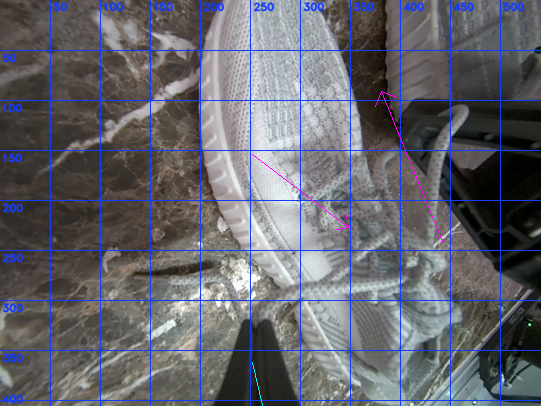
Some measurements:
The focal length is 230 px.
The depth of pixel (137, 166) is 11.1 cm.
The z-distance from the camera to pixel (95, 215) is 10.5 cm.
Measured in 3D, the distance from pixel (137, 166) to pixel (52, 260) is 5.6 cm.
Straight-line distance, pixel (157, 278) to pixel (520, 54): 22.2 cm.
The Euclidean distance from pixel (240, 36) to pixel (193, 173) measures 6.6 cm.
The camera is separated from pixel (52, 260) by 10.0 cm.
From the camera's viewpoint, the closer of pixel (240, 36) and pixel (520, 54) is pixel (240, 36).
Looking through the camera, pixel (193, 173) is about 12.4 cm away.
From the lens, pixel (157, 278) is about 12.4 cm away.
